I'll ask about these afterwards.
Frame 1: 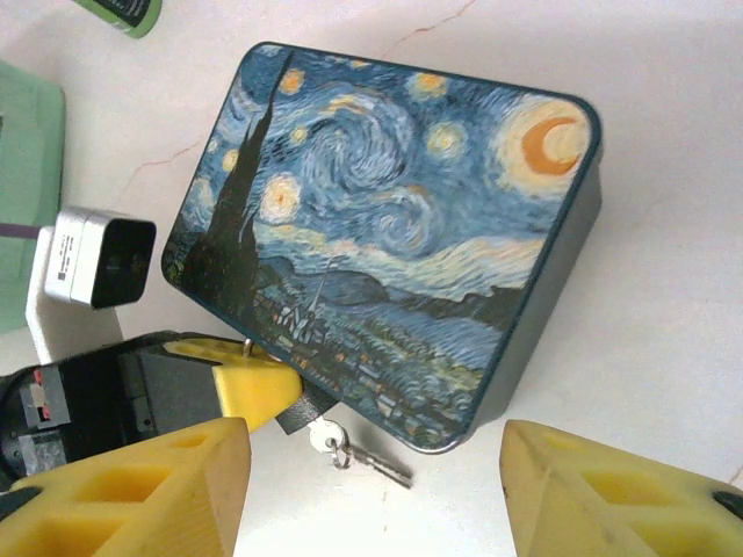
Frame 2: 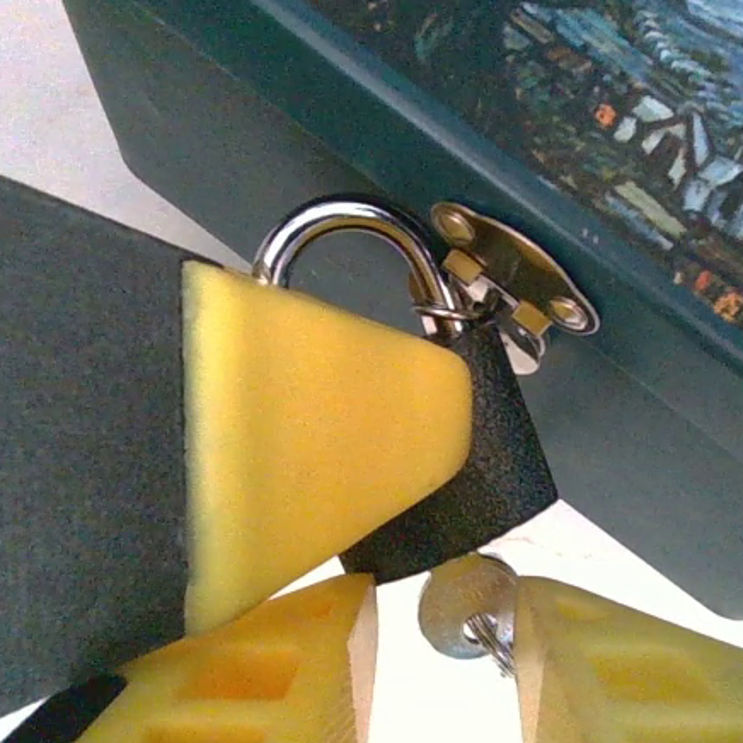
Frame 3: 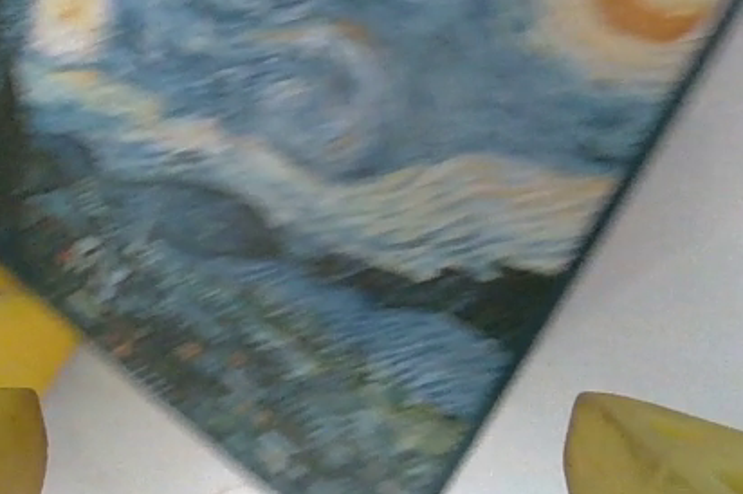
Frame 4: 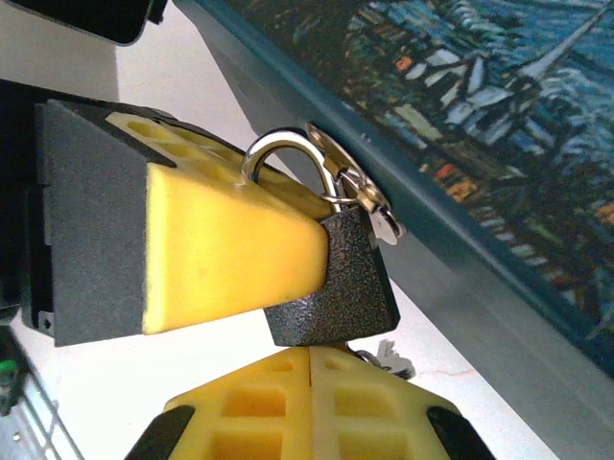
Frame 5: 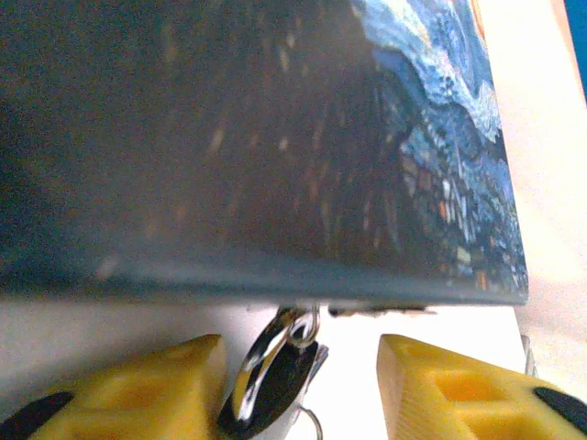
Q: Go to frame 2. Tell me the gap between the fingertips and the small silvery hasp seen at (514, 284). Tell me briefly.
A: 4.7 cm away.
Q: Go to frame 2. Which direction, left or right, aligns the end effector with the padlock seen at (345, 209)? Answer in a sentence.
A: That's left.
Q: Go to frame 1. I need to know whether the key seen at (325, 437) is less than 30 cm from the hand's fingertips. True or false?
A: true
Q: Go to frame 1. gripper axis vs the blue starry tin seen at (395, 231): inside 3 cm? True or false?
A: true
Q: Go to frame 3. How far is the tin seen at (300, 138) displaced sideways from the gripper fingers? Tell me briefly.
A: About 0.1 cm to the left.
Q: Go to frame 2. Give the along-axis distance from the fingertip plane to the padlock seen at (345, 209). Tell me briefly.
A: 2.4 cm in the pointing direction.
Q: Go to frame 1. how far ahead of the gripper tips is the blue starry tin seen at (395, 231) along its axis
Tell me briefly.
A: 9.2 cm forward.
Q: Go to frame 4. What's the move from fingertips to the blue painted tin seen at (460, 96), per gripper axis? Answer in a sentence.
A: I'd say 2.6 cm to the right, 6.4 cm up and 0.1 cm forward.
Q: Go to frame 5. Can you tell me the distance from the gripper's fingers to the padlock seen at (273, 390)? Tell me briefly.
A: Close to 1.1 cm.
